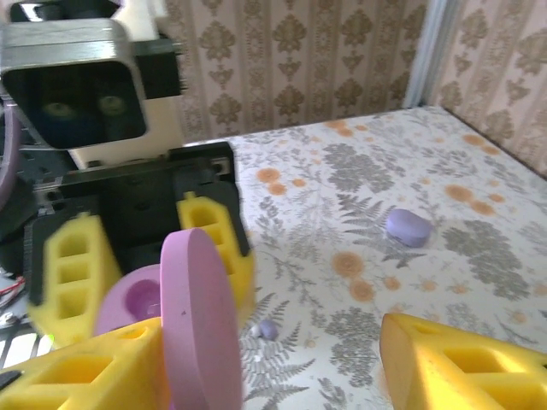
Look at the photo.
Estimate how far from the lens the point at (390,53) is.
Answer:
I'd estimate 73.1 cm.
For the purple earbud seen at (267,328) and the lid seen at (201,325), whose distance to the camera is larger?
Answer:
Farther: the purple earbud
How far is the purple earbud seen at (267,328) located from the lid seen at (201,325)?
Answer:
~28.0 cm
Which is farther from the spot the photo was taken from, the point at (402,196) or the point at (520,313)?
Answer:
That would be the point at (402,196).
